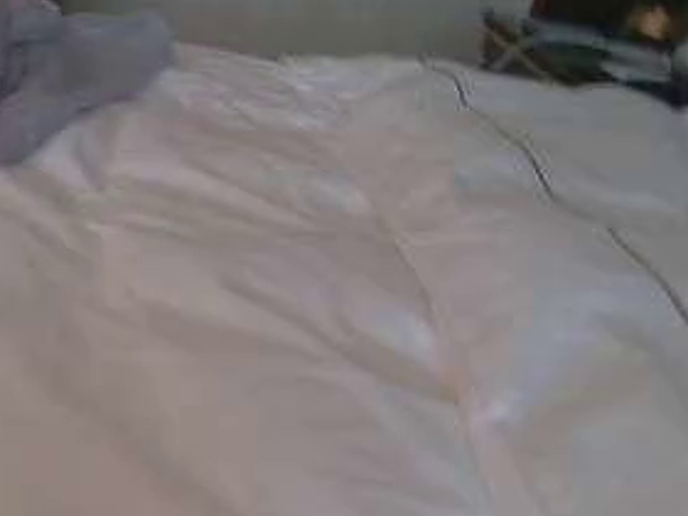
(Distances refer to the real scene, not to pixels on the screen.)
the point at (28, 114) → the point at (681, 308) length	61.2 cm
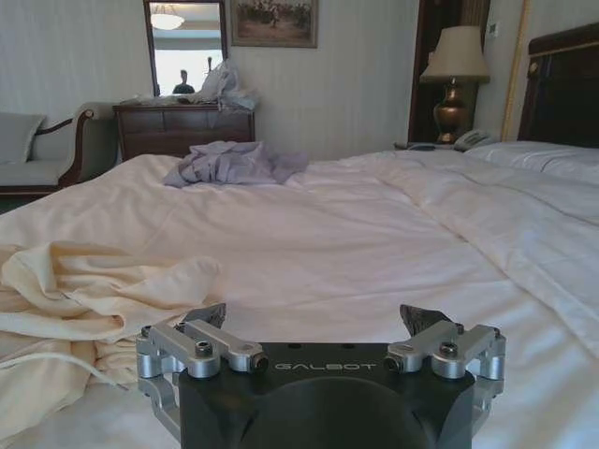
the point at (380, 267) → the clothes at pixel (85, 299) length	41.7 cm
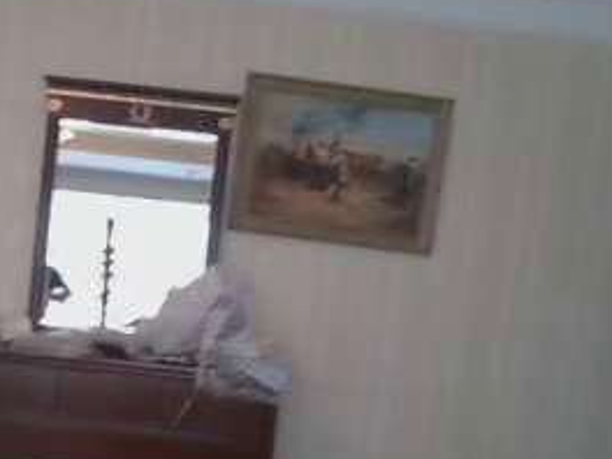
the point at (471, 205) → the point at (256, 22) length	109.5 cm
